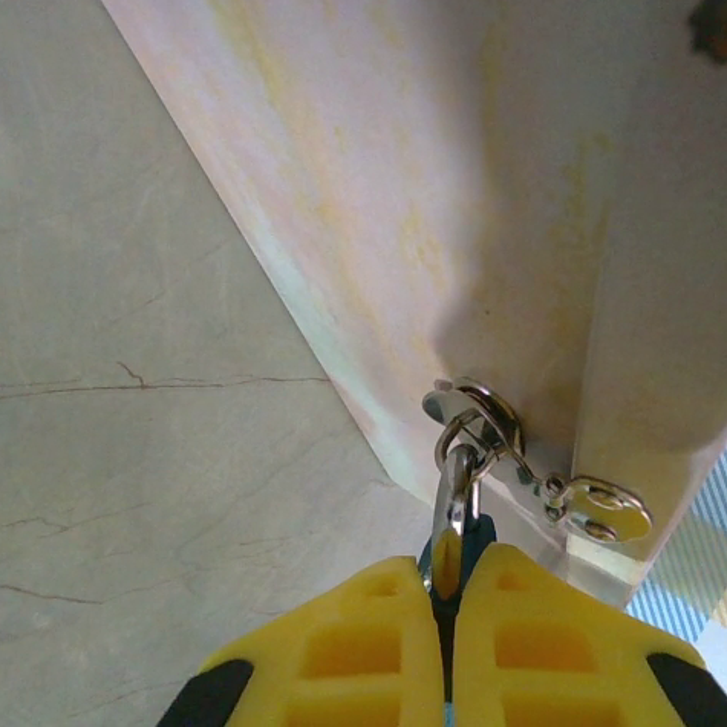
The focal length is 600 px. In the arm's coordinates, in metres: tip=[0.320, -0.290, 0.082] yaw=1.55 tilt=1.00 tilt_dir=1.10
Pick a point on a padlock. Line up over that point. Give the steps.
Padlock: pixel (453, 490)
Where the gripper would land: (186, 410)
Offset right in the picture ~ 0.008 m
Offset up in the picture ~ 0.015 m, ignoring height (the point only appears below the landing spot because of the viewpoint)
Picture right, in the arm's axes = (cos(yaw), sin(yaw)) = (cos(1.55), sin(1.55)) = (0.021, 1.000)
Picture up, in the arm's axes = (-sin(yaw), cos(yaw)) = (-1.000, 0.021)
Move = offset right * picture right + offset up * picture up = 0.008 * (0.021, 1.000) + 0.015 * (-1.000, 0.021) = (-0.015, 0.008) m
New position = tip + move = (0.320, -0.290) + (-0.015, 0.008) = (0.305, -0.282) m
Distance to move = sqrt((-0.015)**2 + 0.008**2) = 0.017 m
Lined up before the move (within 0.02 m)? 0.017 < 0.02, so yes
